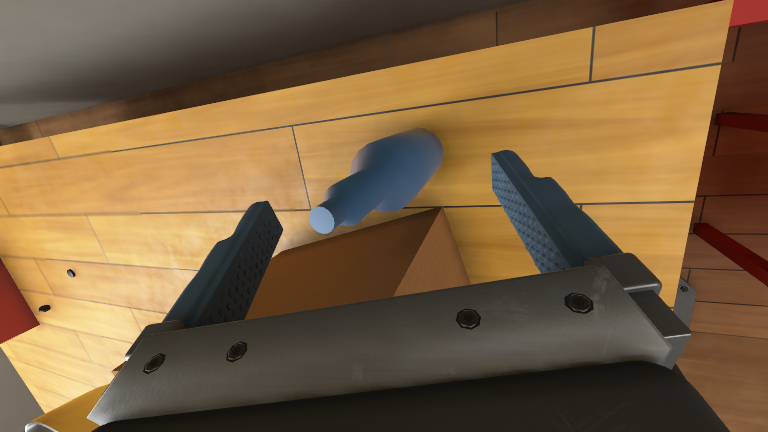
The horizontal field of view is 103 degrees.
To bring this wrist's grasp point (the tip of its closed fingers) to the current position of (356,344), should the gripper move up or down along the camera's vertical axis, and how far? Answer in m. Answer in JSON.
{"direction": "down", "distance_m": 0.037}

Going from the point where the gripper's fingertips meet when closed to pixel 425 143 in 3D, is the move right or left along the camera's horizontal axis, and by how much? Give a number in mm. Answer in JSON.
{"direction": "right", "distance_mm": 47}

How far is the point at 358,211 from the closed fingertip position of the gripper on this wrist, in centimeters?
5.5

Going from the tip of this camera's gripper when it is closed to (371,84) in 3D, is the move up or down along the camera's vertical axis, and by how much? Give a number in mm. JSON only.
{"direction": "up", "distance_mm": 155}

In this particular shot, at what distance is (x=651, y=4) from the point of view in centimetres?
80.0

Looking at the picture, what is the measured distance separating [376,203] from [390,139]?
0.262ft

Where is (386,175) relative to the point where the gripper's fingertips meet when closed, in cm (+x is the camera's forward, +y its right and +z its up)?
(9.7, 0.5, 2.2)

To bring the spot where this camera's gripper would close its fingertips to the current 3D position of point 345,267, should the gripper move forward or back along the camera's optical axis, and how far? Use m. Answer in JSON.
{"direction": "forward", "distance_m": 0.173}

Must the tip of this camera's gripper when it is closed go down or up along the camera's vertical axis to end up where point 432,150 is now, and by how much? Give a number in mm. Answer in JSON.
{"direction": "up", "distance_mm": 61}

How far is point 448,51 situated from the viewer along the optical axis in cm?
99.8

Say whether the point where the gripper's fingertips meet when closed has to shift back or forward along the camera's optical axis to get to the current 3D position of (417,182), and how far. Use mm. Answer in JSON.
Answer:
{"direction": "forward", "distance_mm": 118}

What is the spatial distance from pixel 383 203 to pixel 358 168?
37 millimetres

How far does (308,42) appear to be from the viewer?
39.56 inches

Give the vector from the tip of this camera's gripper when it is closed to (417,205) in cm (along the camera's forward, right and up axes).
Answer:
(26.8, 4.9, 0.4)

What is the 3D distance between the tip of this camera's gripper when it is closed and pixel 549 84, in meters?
0.276

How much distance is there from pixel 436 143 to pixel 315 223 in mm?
219

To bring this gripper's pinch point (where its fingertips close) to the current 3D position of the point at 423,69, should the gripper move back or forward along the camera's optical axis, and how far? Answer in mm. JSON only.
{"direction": "forward", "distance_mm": 206}

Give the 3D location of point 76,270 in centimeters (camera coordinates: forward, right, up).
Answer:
(83.2, -83.8, -14.9)

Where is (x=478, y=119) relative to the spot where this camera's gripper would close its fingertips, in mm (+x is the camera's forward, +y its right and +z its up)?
(204, 113, 102)

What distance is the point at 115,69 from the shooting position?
0.993m
